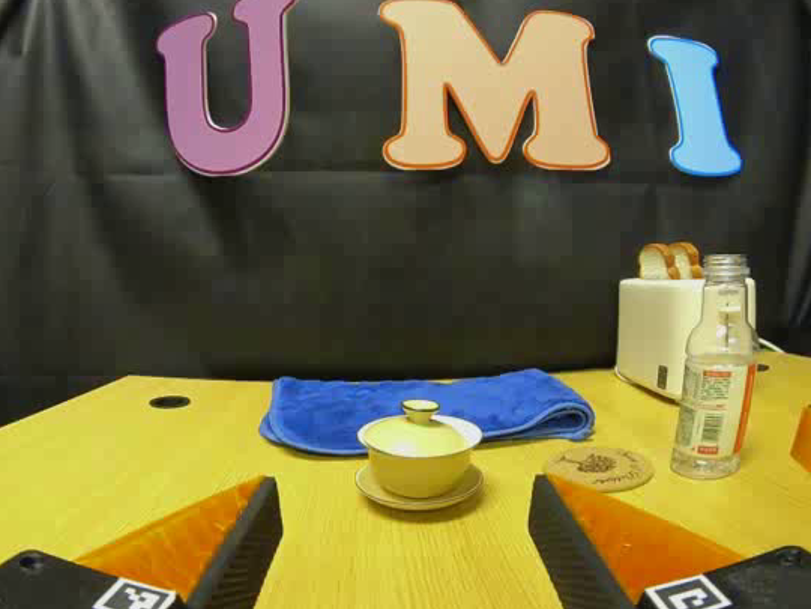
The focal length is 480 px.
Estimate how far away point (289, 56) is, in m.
0.630
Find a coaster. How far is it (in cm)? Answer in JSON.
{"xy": [607, 468], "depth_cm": 32.3}
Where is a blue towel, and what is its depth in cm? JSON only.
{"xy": [520, 405], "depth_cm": 45.9}
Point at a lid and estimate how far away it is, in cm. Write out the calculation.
Location: (407, 435)
Edges: (364, 428), (452, 428)
Span in pixels = 452 - 364 = 88 px
Real span ≈ 5.8 cm
Distance from the camera = focal length × real span / span in pixels = 480 × 5.8 / 88 = 31.6 cm
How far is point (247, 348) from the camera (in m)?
0.661
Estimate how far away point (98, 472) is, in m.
0.303
